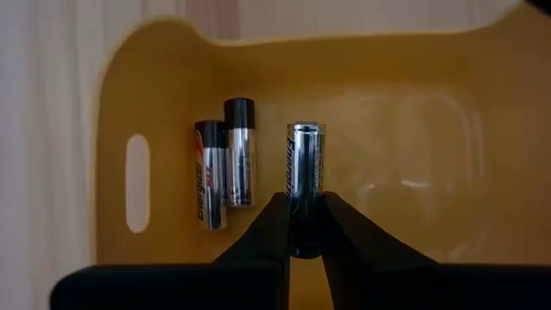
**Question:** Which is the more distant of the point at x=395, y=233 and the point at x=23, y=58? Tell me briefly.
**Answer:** That's the point at x=23, y=58.

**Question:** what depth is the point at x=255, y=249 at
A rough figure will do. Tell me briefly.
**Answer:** It's roughly 63 mm from the lens.

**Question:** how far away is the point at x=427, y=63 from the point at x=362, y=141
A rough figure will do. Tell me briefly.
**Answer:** Close to 42 mm.

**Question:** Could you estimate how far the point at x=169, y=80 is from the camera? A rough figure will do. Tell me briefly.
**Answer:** It's 106 mm away.

